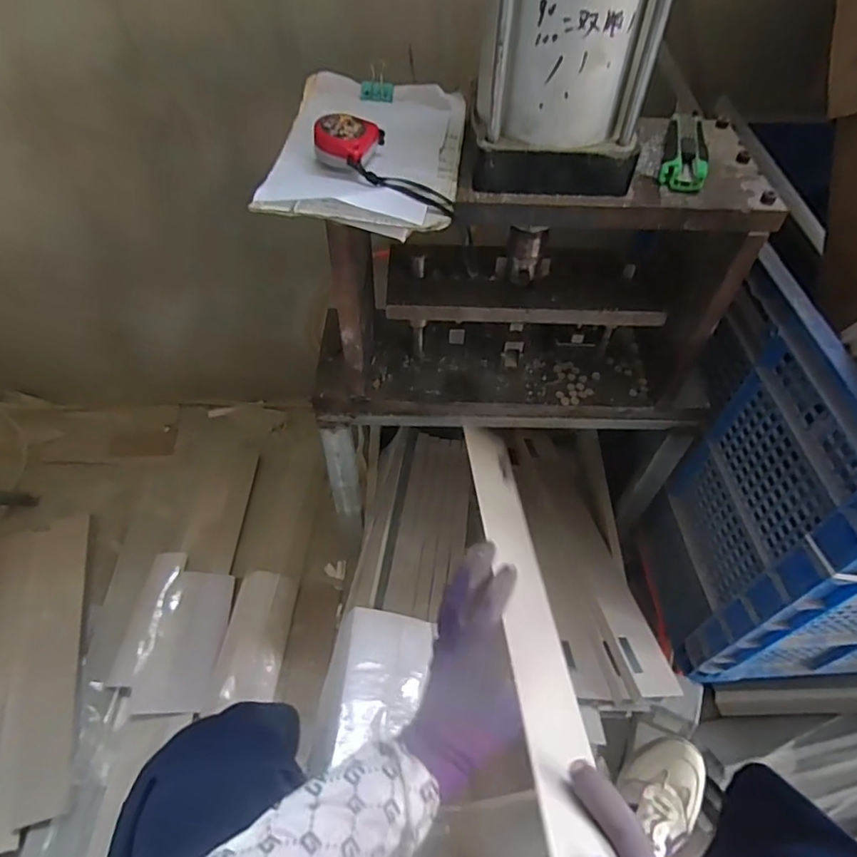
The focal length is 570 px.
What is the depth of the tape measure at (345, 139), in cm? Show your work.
Opposite edges: (313, 142), (384, 142)
True span across the line of sight ≈ 6.1 cm
Span in the image = 384 - 313 = 71 px
Distance from the camera = focal length * true span / span in the image = 570 * 6.1 / 71 = 49.0 cm
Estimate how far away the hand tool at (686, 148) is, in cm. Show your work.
Opposite edges: (695, 113), (679, 193)
True span across the line of sight ≈ 7.6 cm
Span in the image = sqrt((695 - 679)^2 + (193 - 113)^2) = 82 px
Distance from the camera = focal length * true span / span in the image = 570 * 7.6 / 82 = 52.8 cm
